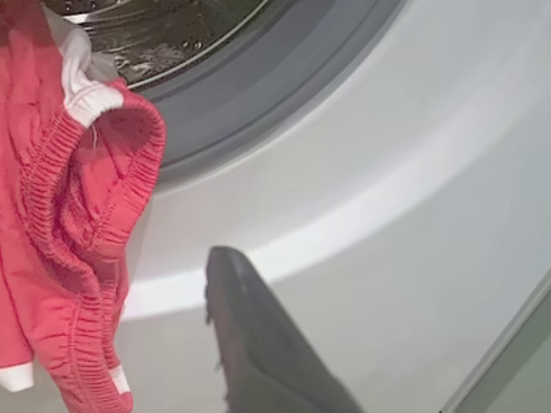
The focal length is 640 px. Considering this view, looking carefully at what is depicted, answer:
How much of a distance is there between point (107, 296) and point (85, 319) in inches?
0.76

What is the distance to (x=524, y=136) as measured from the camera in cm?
34.1

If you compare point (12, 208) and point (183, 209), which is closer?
point (12, 208)

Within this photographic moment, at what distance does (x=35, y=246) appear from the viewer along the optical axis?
0.29 metres

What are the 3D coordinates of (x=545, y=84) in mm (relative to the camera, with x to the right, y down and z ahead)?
(116, -55, 323)

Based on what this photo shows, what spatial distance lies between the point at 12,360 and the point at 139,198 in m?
0.10

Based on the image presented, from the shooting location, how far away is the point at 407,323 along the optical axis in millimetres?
431

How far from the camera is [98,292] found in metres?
0.30

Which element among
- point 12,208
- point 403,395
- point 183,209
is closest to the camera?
point 12,208

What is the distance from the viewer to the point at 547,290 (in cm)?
46.6

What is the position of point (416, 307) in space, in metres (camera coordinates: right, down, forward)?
(0.081, 0.060, 0.421)

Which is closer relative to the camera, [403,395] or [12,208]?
[12,208]

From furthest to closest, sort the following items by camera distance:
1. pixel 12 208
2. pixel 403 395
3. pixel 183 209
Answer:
pixel 403 395 > pixel 183 209 > pixel 12 208

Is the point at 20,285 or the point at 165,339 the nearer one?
the point at 20,285

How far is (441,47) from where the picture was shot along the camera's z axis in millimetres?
316

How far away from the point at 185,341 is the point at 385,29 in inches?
8.38

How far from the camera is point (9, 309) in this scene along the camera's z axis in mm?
292

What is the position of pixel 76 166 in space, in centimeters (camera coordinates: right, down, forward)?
(-9.2, -1.9, 29.3)

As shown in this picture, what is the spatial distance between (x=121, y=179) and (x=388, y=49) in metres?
0.14

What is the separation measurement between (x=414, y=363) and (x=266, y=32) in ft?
0.83

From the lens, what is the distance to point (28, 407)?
16.46 inches

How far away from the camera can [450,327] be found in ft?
1.45

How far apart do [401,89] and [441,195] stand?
61mm
